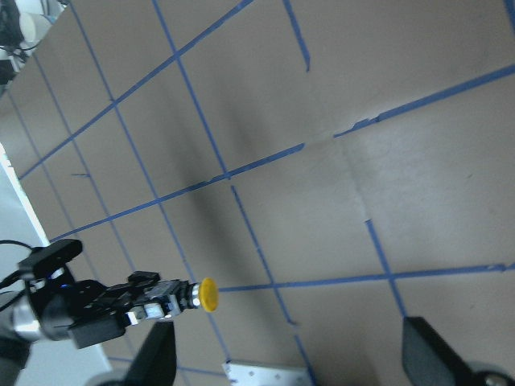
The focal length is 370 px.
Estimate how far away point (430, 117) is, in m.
0.48
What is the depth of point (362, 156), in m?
0.55
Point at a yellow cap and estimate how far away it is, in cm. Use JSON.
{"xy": [208, 291], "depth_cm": 47.9}
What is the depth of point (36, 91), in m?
1.03
